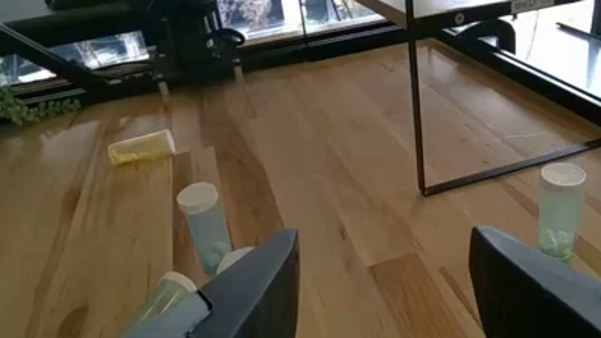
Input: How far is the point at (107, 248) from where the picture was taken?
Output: 41.0 centimeters
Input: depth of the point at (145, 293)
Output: 35.7 centimeters
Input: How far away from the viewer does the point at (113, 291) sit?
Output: 36.5 centimeters
